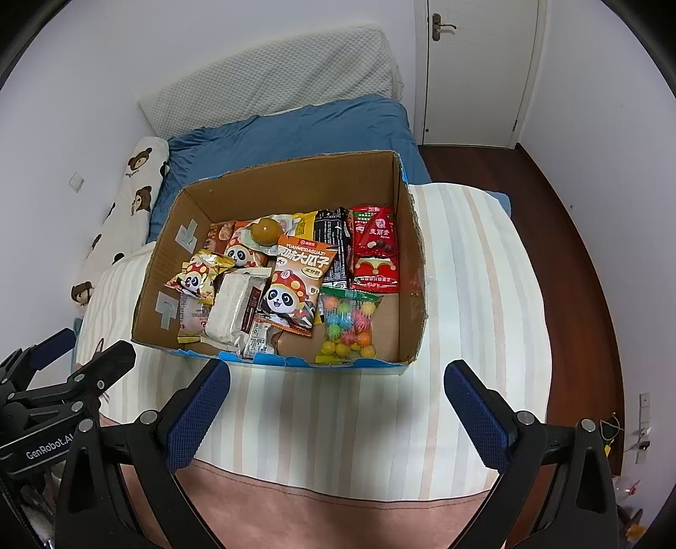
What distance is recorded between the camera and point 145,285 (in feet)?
0.93

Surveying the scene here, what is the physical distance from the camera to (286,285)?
29.2 cm

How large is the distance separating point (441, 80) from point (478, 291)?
162.2 centimetres

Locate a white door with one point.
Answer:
(477, 71)

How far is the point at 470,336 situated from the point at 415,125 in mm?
1728

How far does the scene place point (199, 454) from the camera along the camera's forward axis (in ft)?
0.91

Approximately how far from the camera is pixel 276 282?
0.964 feet

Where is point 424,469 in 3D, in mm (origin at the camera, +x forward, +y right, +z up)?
(229, 99, -208)

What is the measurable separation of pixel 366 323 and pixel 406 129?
1.10 m

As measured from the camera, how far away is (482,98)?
121.8cm

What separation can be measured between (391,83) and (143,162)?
4.805ft

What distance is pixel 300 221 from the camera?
0.36 meters

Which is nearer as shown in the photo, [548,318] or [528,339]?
[528,339]

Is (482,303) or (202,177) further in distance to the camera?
(202,177)

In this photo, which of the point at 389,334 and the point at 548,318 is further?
the point at 548,318

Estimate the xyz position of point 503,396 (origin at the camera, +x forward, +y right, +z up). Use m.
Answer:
(0.239, 0.194, -0.129)

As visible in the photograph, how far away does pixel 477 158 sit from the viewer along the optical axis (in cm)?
151.1

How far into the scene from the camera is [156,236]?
960 millimetres
